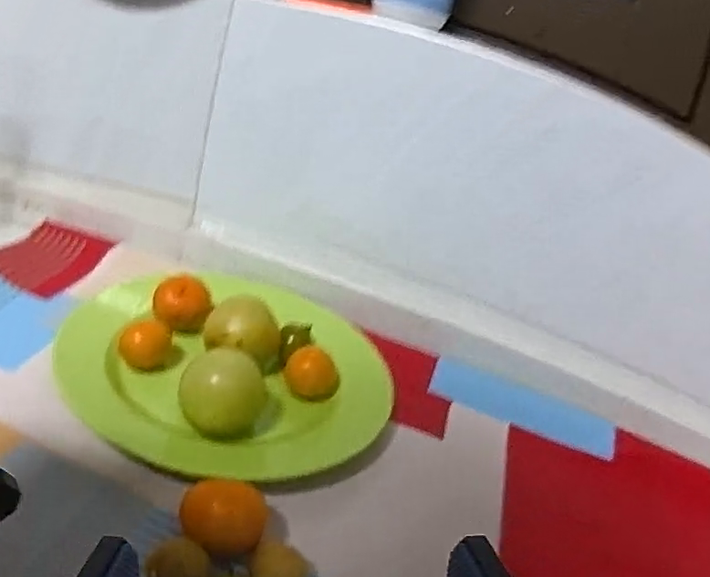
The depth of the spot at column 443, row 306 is 43.8 cm.
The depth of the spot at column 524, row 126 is 38.1 cm.
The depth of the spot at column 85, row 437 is 27.5 cm.
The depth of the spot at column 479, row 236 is 41.9 cm.
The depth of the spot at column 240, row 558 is 23.2 cm.
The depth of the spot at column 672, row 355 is 40.7 cm.
